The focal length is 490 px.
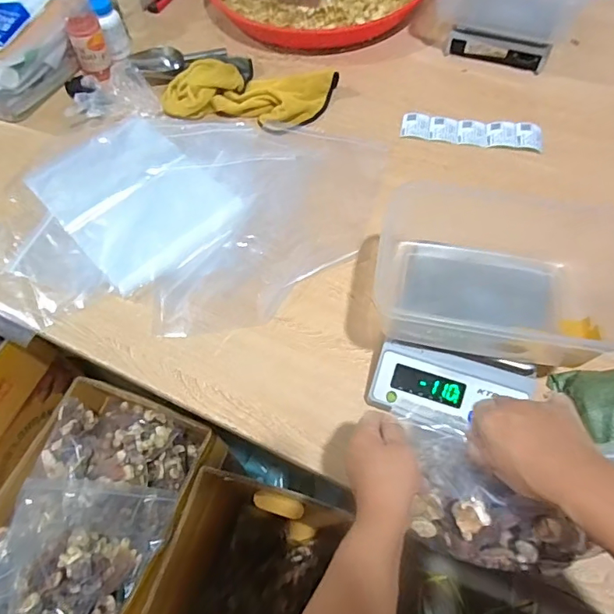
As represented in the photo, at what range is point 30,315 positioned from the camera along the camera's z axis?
2.455 ft

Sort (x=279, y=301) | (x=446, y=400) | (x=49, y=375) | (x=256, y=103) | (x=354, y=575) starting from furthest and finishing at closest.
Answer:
(x=49, y=375) → (x=256, y=103) → (x=279, y=301) → (x=446, y=400) → (x=354, y=575)

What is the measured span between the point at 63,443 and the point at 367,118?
2.583 feet

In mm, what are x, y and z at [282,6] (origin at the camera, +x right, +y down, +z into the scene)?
(-55, -670, 1067)

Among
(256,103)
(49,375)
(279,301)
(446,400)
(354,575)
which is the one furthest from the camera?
(49,375)

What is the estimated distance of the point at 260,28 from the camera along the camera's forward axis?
1.035 meters

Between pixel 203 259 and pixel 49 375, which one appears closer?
pixel 203 259

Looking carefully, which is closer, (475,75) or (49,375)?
(475,75)

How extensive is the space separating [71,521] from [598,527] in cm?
71.7

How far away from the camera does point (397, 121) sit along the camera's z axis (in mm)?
920

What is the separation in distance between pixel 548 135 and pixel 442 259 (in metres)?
0.401

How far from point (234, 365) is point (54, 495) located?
37.9cm

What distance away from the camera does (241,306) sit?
73.9 cm

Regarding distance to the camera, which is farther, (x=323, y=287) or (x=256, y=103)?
(x=256, y=103)

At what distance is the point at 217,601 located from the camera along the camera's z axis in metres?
1.139

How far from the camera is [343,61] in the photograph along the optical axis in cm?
103.0

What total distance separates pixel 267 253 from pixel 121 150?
378 millimetres

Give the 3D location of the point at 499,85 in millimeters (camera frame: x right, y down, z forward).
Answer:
(384, -443, 966)

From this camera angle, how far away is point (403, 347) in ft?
2.072

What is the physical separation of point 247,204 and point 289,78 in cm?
31.0

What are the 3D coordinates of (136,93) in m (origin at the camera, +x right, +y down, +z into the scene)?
(-0.333, -0.417, 0.938)

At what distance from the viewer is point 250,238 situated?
2.595ft

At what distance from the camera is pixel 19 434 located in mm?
1094
